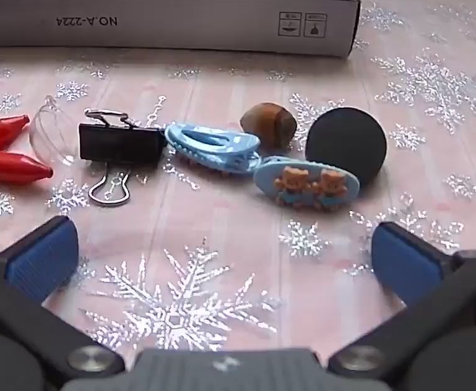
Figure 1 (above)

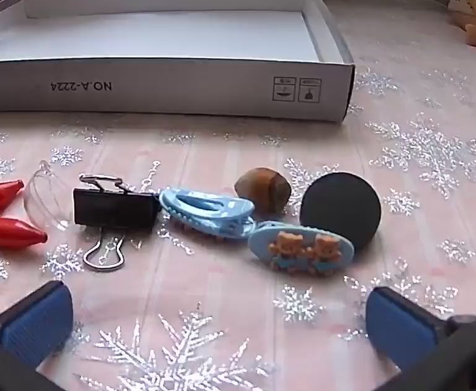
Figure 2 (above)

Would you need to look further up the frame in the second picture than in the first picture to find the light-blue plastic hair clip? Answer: no
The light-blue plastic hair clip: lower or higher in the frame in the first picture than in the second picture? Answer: higher
